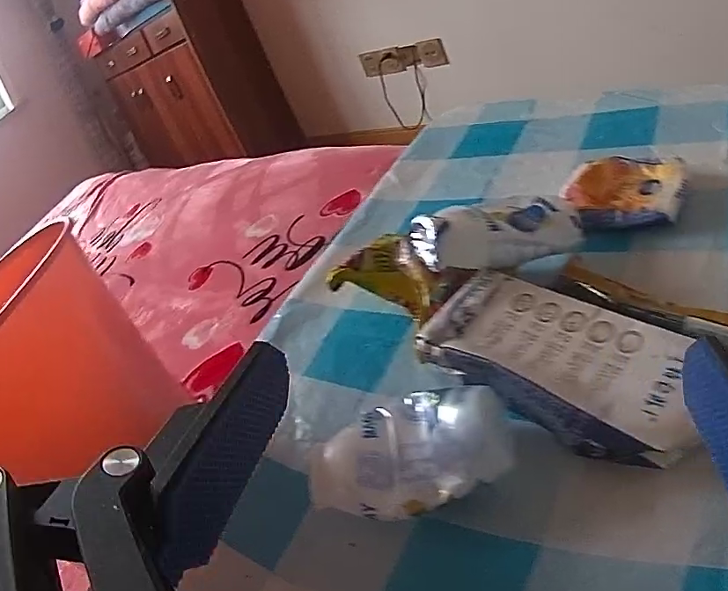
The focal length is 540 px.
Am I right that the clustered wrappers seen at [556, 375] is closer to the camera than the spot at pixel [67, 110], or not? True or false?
true
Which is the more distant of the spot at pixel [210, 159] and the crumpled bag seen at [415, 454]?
the spot at pixel [210, 159]
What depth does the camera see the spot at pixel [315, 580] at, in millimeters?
~224 millimeters
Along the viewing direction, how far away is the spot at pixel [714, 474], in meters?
~0.169 meters
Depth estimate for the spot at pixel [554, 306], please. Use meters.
~0.238 meters
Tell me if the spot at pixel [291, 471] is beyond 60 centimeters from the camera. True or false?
false
